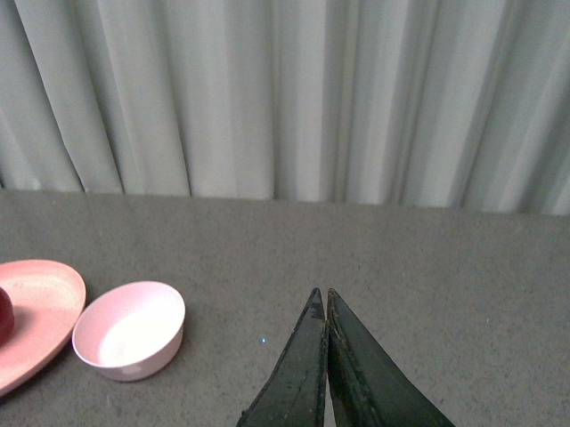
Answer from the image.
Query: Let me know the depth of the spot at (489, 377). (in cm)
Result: around 39 centimeters
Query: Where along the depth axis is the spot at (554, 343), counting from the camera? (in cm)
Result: around 42 centimeters
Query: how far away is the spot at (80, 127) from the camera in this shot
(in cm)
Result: around 65 centimeters
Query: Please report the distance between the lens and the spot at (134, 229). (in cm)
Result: around 64 centimeters
